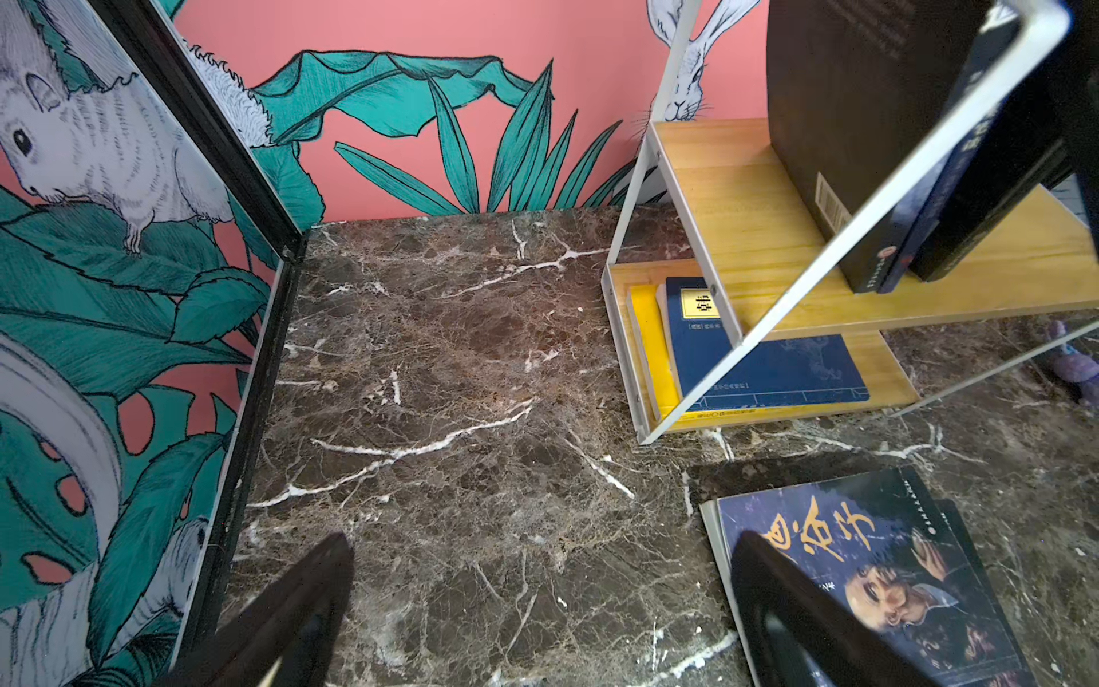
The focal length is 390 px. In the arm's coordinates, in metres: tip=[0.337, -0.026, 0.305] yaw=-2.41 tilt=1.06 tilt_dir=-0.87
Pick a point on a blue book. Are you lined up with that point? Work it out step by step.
Blue book: at (795, 370)
Going straight down, the gripper lands at: (526, 592)
Gap right in the image ≈ 0.264 m
Gap up in the image ≈ 0.171 m
Image right, in the arm's axes = (cos(yaw), sin(yaw)) = (cos(-2.41), sin(-2.41)) = (-0.744, -0.668)
Image up, in the arm's axes = (-sin(yaw), cos(yaw)) = (0.668, -0.744)
Move = gap right × image right + gap up × image up = 0.264 × (-0.744, -0.668) + 0.171 × (0.668, -0.744) = (-0.082, -0.304) m
Goal = tip + move = (0.337, -0.026) + (-0.082, -0.304) = (0.255, -0.330) m
Length of the move = √((-0.082)² + (-0.304)²) = 0.315 m
Lined up (within 0.02 m)? 0.315 ≥ 0.02, so no
